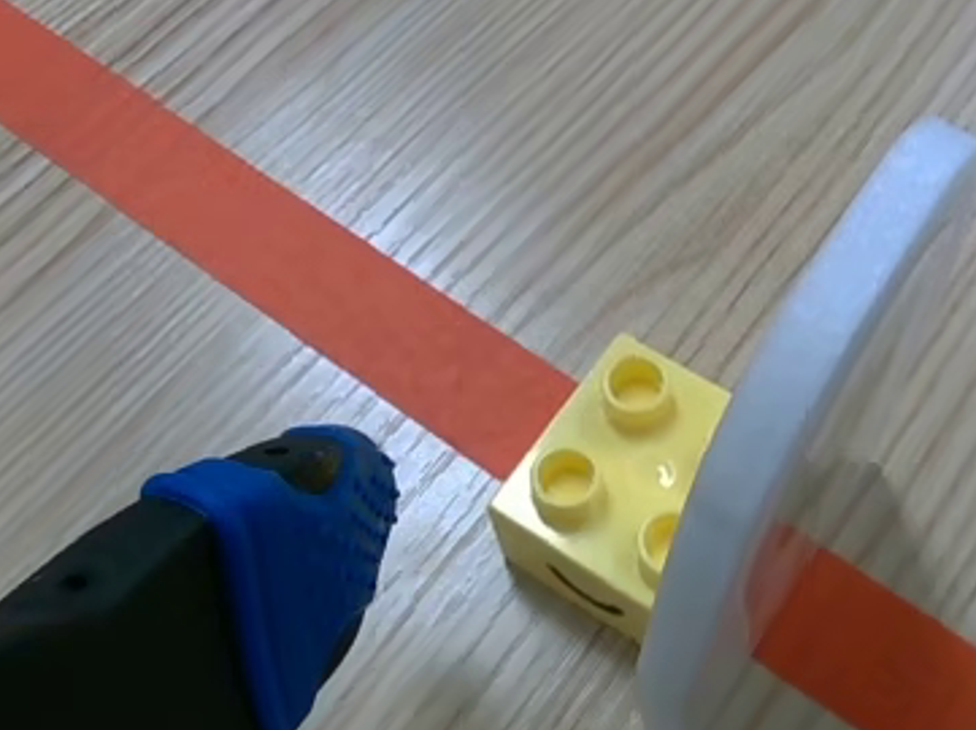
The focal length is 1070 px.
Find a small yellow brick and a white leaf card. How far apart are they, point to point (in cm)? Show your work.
Small yellow brick: at (612, 488), depth ≈ 13.7 cm
White leaf card: at (766, 431), depth ≈ 8.0 cm
Difference in the image plane ≈ 1.5 cm
Depth difference = 13.7 - 8.0 = 5.7 cm
Total distance = √(difference in the image plane² + depth difference²) = √(1.5² + 5.7²) = 5.9 cm
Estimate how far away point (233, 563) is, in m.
0.093
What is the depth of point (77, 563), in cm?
8.4
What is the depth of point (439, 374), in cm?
16.7
